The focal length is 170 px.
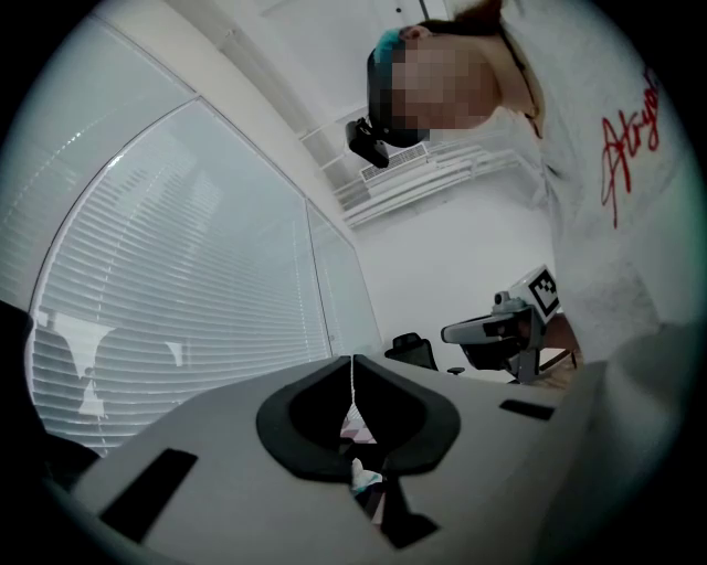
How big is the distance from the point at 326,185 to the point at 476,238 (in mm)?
2201

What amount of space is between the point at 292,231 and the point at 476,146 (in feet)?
9.489

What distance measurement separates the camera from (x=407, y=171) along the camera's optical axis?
1.962 meters

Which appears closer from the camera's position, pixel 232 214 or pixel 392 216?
pixel 232 214

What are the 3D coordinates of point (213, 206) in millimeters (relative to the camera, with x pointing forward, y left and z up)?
(506, 552, 287)

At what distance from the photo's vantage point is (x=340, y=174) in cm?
232.3

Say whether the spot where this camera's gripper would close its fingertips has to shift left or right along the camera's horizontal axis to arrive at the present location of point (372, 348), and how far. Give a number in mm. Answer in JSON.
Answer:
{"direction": "right", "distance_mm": 169}

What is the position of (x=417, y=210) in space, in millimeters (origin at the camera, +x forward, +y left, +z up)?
(2409, -978, 1097)

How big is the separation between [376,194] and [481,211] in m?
1.592

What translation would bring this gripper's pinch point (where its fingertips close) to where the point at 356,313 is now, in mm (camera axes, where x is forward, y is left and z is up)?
(1371, -7, -256)

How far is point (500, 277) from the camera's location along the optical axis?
5.570 ft

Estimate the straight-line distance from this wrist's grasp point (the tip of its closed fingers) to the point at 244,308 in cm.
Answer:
58.5

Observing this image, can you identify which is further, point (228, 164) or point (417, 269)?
point (417, 269)

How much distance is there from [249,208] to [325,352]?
852mm

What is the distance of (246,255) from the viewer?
0.614 m

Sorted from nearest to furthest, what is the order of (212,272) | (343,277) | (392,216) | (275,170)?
(212,272), (275,170), (343,277), (392,216)

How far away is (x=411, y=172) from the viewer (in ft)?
6.391

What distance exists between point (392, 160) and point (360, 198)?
0.812 meters

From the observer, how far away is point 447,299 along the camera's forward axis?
1.873 meters

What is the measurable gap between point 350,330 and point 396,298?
1025 millimetres

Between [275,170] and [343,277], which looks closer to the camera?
[275,170]

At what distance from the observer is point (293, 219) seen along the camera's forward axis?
1.064m

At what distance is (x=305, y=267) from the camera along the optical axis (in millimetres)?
1003

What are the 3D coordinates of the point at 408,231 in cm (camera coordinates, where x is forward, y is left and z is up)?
(234.9, -79.4, 72.4)

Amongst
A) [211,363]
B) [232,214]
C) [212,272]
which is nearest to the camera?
[211,363]

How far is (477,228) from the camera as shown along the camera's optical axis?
197.6cm

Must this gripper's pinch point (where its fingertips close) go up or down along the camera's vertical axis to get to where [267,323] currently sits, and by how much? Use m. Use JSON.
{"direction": "down", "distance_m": 0.121}
